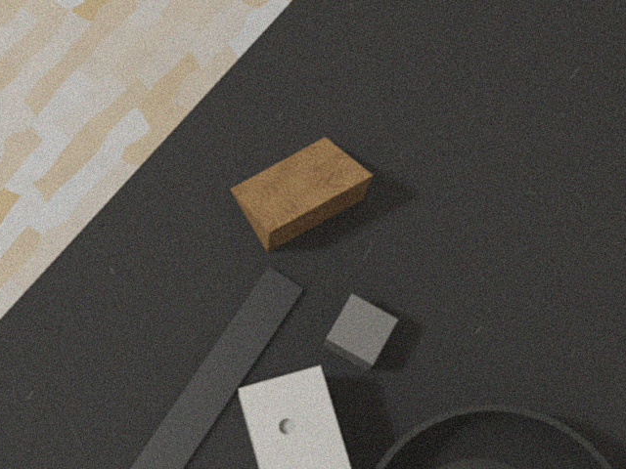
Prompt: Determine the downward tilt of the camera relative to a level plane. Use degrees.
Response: 76

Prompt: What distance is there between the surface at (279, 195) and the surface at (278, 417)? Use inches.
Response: 5.7

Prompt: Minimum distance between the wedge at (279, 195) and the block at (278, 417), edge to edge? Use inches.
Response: 3.4

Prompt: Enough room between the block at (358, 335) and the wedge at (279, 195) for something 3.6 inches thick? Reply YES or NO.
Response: NO.

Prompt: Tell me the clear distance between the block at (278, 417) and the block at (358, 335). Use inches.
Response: 0.8

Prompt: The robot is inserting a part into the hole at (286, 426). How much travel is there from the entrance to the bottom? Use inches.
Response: 0.2

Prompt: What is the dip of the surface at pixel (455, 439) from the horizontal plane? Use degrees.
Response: 46

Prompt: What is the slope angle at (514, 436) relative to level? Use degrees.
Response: 52

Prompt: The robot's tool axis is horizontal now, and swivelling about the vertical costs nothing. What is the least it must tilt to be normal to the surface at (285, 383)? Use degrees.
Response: 90

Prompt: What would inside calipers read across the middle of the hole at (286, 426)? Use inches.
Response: 0.4

